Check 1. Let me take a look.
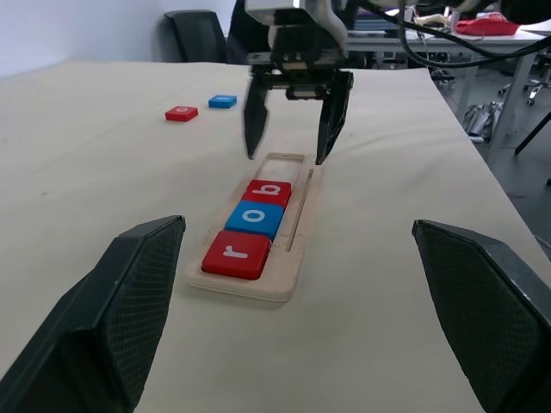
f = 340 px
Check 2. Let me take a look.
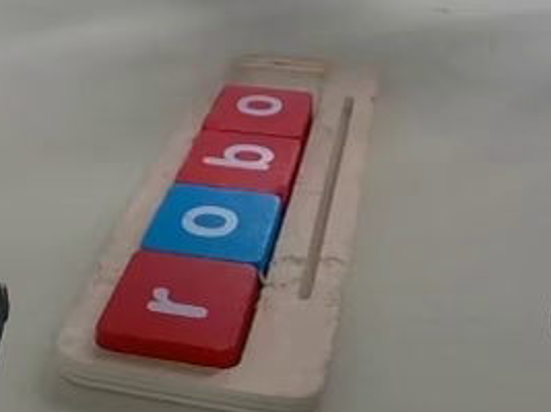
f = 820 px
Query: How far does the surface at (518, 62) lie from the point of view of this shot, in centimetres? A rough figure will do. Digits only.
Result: 32
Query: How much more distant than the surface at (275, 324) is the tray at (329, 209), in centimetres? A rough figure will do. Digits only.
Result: 4
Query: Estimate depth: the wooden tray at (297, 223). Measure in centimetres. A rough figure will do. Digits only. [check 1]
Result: 21
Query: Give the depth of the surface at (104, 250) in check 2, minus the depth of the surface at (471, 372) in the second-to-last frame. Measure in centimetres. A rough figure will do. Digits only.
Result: 14
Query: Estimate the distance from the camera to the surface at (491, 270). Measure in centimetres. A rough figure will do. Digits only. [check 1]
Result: 7
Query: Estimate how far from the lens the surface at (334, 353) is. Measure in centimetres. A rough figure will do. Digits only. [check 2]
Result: 19
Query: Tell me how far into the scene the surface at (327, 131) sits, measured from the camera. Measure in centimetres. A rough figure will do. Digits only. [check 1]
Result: 25
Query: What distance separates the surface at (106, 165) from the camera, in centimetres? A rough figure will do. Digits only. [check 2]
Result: 25
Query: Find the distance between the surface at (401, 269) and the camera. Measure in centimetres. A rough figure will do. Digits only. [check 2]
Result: 22
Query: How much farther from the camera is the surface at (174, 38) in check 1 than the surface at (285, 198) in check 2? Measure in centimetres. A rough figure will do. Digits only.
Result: 105
